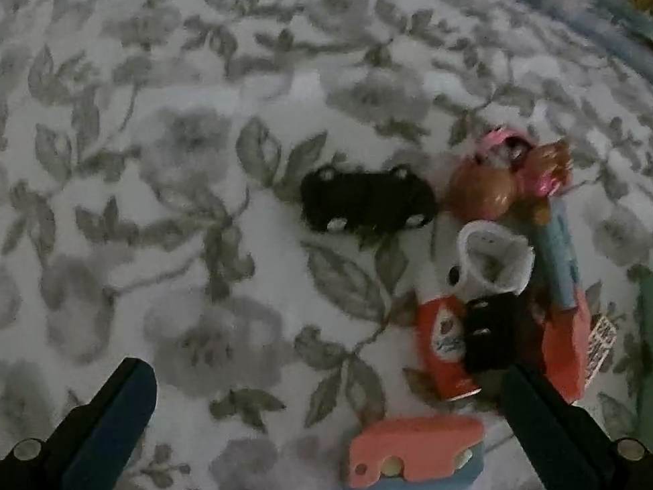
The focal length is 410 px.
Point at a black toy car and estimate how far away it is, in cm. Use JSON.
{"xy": [381, 203], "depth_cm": 21.6}
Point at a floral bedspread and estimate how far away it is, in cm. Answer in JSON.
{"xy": [124, 103], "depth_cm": 25.1}
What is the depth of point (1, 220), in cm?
20.8
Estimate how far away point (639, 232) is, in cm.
26.4
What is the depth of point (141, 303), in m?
0.20
